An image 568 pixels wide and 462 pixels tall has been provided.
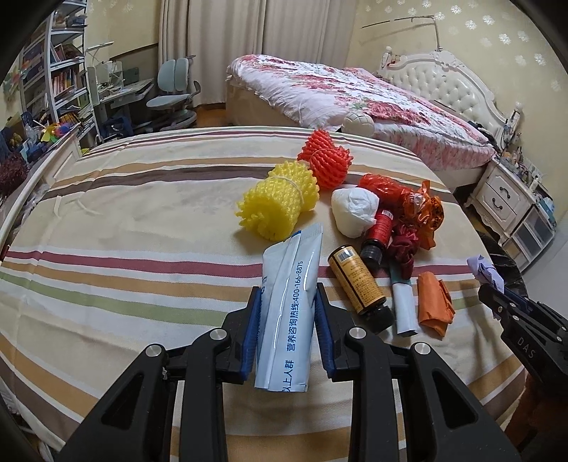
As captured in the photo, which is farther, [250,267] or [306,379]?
[250,267]

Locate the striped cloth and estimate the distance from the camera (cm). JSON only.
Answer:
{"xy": [124, 270], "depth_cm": 14.9}

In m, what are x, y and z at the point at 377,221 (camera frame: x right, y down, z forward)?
(0.084, -0.017, 0.188)

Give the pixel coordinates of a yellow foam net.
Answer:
(277, 203)

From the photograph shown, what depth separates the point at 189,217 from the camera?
198mm

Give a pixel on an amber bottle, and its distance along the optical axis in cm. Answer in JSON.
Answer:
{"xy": [359, 281], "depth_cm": 14.5}

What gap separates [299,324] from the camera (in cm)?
9.3

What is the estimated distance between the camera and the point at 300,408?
0.336 feet

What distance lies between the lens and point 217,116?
204.8 cm

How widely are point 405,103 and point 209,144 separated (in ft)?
3.737

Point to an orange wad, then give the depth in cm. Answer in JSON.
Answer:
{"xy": [433, 302], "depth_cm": 14.3}

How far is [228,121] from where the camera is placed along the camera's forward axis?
6.342 feet

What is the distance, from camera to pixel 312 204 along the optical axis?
0.670 feet

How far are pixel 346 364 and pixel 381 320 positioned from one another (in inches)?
3.09

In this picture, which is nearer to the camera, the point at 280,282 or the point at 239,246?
the point at 280,282

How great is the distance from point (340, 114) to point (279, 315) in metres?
0.599

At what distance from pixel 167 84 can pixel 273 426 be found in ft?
8.311

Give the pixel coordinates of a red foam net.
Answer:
(325, 160)

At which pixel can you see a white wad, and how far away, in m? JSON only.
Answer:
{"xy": [355, 210], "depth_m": 0.169}

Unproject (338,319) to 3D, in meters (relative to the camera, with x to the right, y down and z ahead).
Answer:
(0.022, 0.034, 0.088)

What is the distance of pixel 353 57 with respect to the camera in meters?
2.205

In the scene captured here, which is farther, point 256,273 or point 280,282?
point 256,273

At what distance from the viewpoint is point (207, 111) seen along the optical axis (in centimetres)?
217.1
